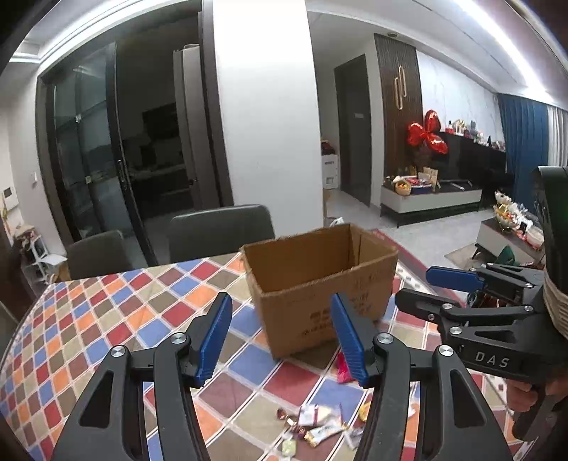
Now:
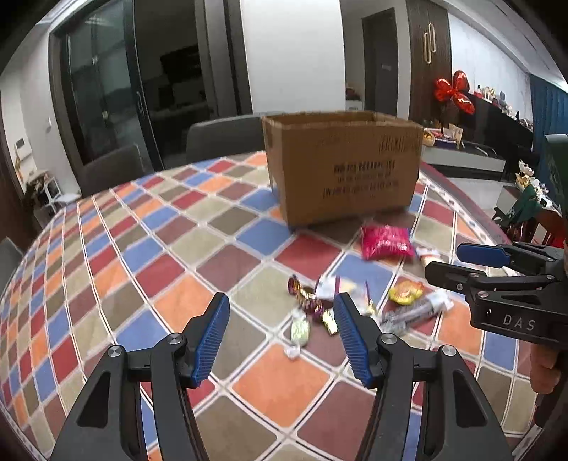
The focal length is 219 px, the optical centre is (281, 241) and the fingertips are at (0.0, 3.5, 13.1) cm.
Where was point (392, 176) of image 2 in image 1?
[366, 303]
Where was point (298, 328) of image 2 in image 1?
[287, 445]
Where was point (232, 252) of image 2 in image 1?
[227, 380]
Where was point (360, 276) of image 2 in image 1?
[336, 399]
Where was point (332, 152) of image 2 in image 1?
[309, 305]
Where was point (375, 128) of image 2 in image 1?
[349, 275]
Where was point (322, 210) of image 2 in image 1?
[302, 342]
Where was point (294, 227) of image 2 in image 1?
[278, 357]
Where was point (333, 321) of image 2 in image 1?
[314, 438]
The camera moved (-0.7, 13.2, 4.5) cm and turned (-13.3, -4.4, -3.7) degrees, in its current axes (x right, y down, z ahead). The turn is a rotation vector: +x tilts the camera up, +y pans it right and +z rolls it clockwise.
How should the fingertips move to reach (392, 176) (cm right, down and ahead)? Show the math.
Match in image 1: (366, 303)
Lens distortion: too large to triangulate
Estimated depth ≈ 28.8 cm
Right of the camera ≈ 16.7 cm
Down from the camera ≈ -9.8 cm
From the fingertips = (right, down, depth) - fingertips = (16.7, -9.8, 28.8) - (0.0, 3.5, 13.1) = (16.7, -13.3, 15.7) cm
Between the fingers? no
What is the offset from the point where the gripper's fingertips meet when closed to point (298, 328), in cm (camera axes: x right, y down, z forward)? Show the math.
Match in image 1: (287, 445)
Lens distortion: too large to triangulate
Estimated depth ≈ 19.9 cm
Right of the camera ≈ 1.6 cm
Down from the camera ≈ 8.5 cm
From the fingertips = (right, down, depth) - fingertips = (1.6, 8.5, 19.9) - (0.0, 3.5, 13.1) = (1.6, 5.0, 6.8) cm
Between the fingers? no
